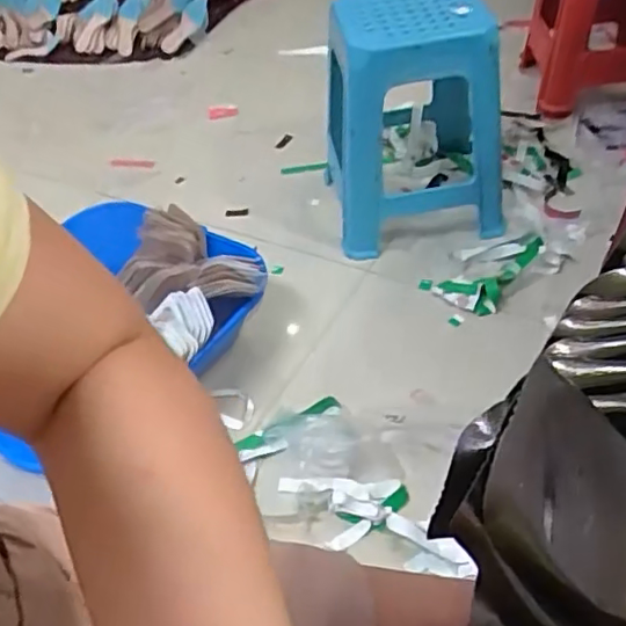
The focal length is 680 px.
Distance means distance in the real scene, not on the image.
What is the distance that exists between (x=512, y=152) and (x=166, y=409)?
161.2 centimetres

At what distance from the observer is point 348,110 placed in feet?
4.431

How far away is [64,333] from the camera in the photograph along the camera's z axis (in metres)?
0.236

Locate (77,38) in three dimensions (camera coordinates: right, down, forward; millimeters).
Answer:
(-825, -958, 2423)

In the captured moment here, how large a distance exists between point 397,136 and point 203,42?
0.876 m

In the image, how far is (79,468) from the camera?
24.2 cm

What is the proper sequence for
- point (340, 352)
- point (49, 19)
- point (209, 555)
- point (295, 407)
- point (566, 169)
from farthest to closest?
point (49, 19) → point (566, 169) → point (340, 352) → point (295, 407) → point (209, 555)

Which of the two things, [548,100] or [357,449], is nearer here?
[357,449]

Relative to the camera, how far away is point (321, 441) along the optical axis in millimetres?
1150

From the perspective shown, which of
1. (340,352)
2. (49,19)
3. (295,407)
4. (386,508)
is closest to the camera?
(386,508)

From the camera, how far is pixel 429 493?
110.5 cm

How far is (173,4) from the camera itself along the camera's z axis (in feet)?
7.156

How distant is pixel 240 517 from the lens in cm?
22.7

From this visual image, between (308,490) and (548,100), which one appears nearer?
(308,490)

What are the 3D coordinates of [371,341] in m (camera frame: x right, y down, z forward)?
(0.117, 0.057, 1.358)

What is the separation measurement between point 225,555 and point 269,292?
1.315 metres

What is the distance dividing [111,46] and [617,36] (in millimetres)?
1619

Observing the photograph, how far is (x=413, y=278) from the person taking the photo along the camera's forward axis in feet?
4.763

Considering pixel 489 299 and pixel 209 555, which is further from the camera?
pixel 489 299

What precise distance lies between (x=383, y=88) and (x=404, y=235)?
1.148ft

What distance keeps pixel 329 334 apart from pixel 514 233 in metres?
0.466

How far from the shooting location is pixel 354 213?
1535mm

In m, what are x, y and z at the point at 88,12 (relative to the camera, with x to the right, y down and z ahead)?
(-0.761, -1.021, 2.354)
